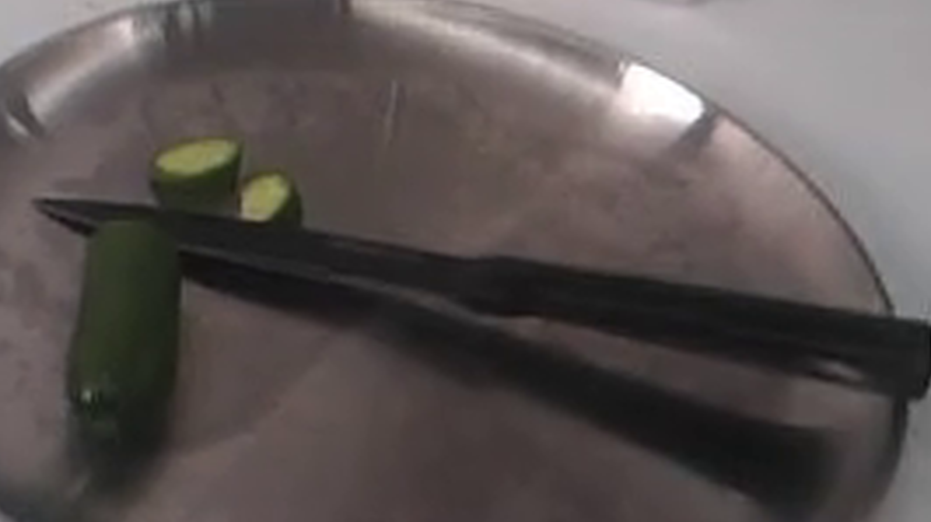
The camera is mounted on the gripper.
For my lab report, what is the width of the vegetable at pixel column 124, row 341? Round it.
1 inch.

